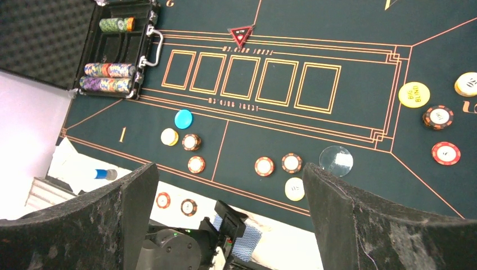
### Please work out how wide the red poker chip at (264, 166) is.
roughly 1.6in

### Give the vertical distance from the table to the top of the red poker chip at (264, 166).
roughly 0.7in

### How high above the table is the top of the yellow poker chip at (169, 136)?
roughly 0.6in

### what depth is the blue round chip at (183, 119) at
roughly 24.4in

